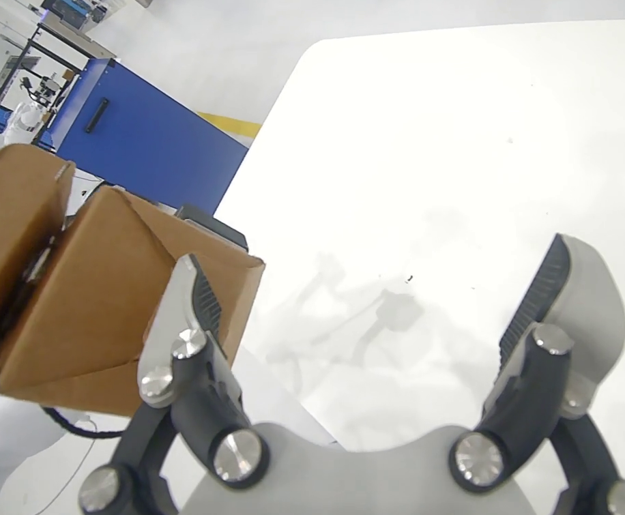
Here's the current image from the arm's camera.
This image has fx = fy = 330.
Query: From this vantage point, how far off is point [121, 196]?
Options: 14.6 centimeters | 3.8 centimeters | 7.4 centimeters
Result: 14.6 centimeters
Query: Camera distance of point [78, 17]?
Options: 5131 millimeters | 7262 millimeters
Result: 5131 millimeters
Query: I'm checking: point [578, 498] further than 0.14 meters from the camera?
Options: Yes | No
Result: No
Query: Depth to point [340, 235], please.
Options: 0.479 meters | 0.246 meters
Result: 0.479 meters
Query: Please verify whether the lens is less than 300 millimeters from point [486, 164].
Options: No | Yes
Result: No
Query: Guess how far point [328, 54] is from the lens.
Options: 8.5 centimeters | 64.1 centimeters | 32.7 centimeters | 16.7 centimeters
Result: 64.1 centimeters
